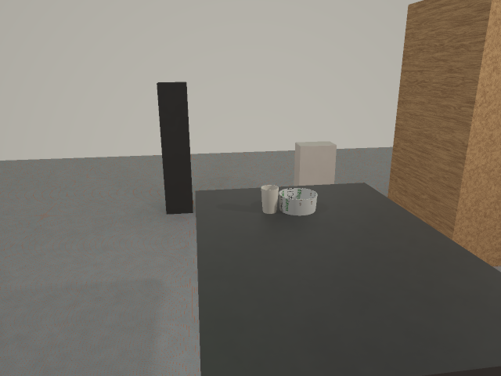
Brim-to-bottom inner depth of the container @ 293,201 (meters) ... 0.04
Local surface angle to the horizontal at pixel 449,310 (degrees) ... 0
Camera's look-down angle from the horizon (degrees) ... 17
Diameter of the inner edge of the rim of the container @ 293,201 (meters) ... 0.10
